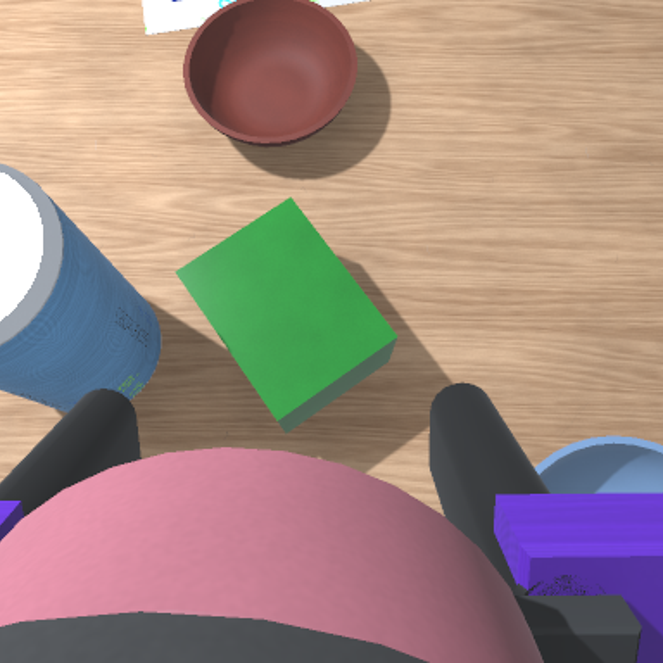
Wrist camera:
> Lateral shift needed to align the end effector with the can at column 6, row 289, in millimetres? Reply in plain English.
Something like 85 mm left.
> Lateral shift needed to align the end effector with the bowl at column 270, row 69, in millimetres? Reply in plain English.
Something like 22 mm left.
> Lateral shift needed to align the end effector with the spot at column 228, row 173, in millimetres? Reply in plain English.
Something like 42 mm left.
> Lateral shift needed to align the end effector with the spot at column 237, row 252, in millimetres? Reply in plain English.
Something like 29 mm left.
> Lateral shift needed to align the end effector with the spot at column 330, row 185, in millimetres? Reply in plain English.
Something like 11 mm right.
